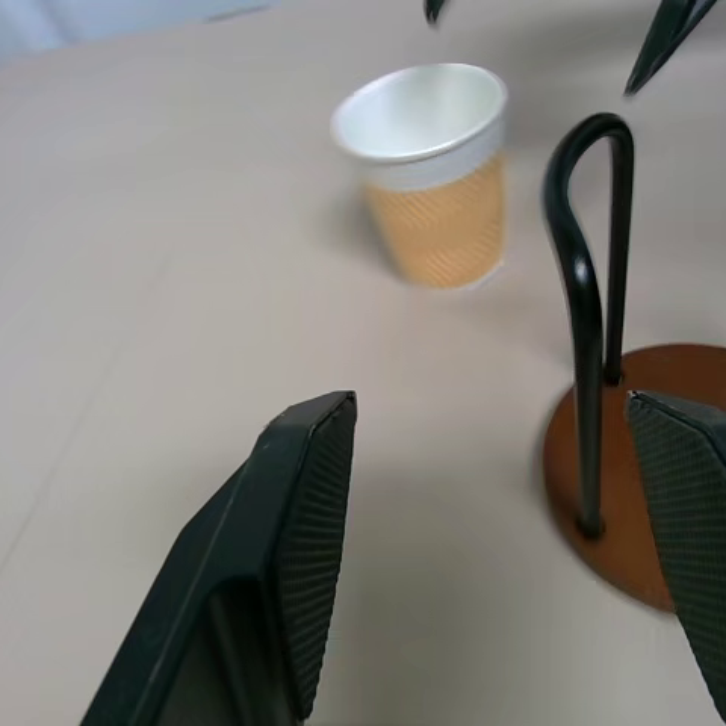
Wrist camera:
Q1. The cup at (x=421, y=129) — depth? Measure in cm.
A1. 27.6 cm

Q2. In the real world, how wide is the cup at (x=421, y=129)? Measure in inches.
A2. 2.4 in

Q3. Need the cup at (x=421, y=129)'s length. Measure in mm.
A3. 98 mm

